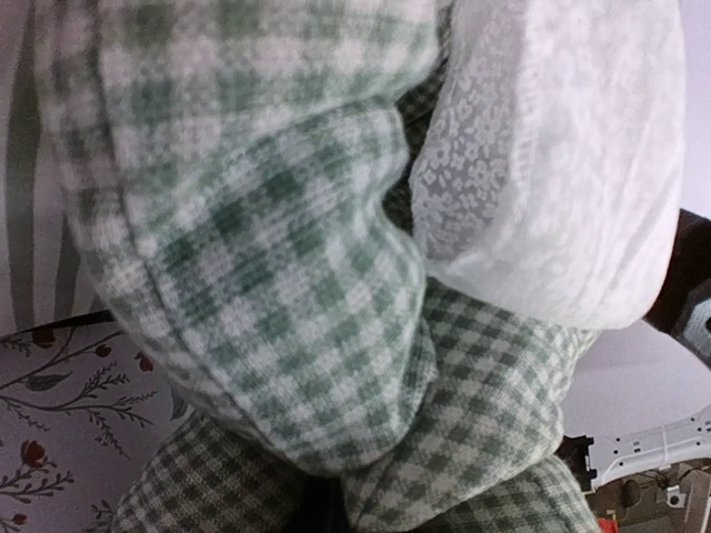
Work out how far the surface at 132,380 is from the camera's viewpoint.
approx. 16.0 cm
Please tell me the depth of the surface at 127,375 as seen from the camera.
approx. 15.9 cm
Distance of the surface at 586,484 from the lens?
approx. 35.7 cm
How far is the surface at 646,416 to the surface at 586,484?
approx. 32.8 cm
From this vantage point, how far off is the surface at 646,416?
approx. 53.7 cm
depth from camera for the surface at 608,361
approx. 54.8 cm
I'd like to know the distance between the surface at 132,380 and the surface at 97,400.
approx. 2.2 cm
